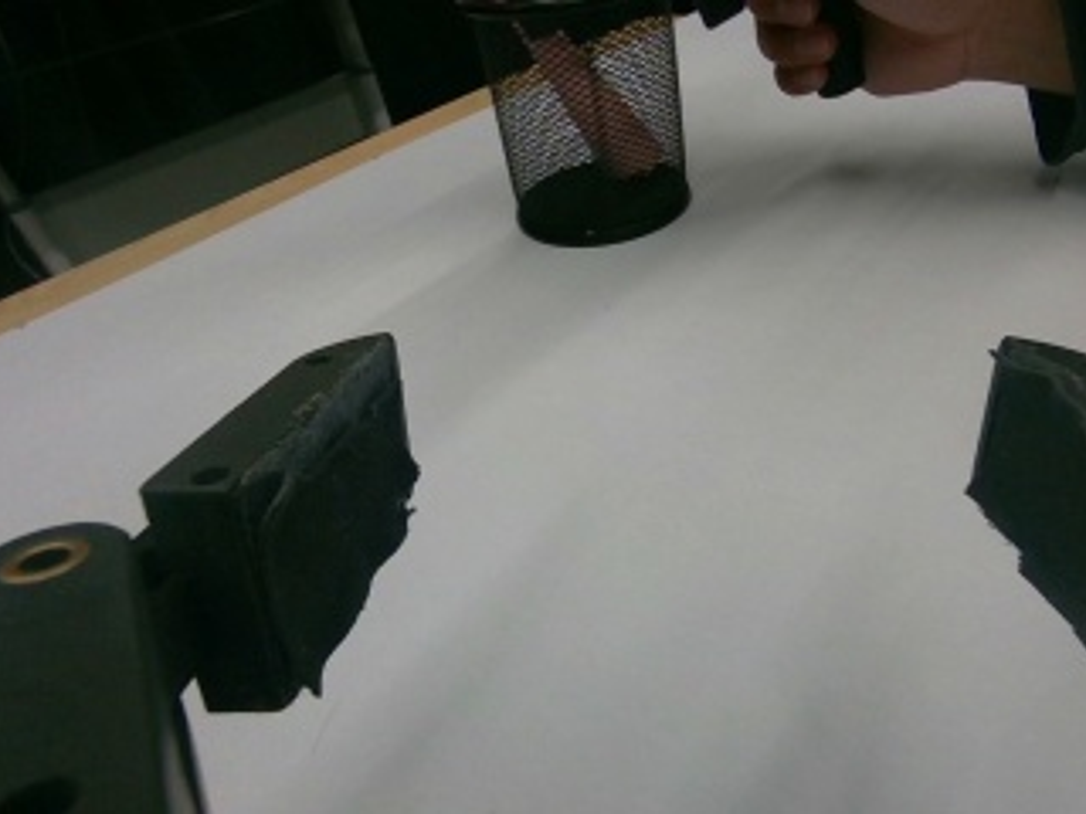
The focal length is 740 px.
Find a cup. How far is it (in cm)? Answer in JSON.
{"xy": [578, 55], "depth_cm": 27.6}
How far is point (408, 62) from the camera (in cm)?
180.5
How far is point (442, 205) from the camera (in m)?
0.38
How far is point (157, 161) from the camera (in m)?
1.50
